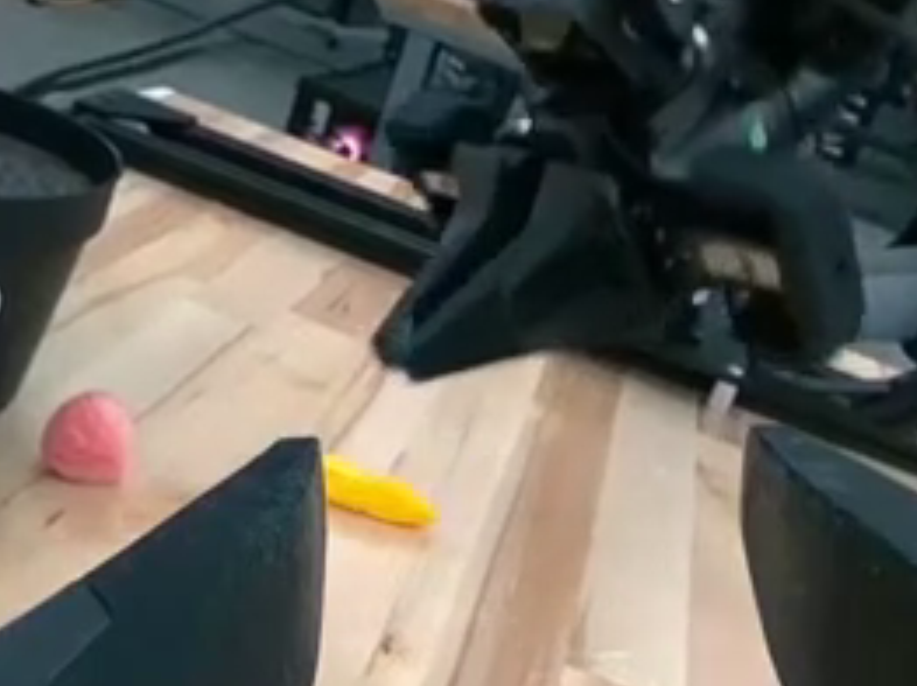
Query: To spot the watermelon ball near x=89, y=428 near the beginning of an edge-to-edge sweep of the photo, should the sweep begin at the left or right edge?
Result: Left
Query: If you covered the half of the photo that does show the watermelon ball near x=89, y=428, which half would stay visible, right or left?
Result: Right
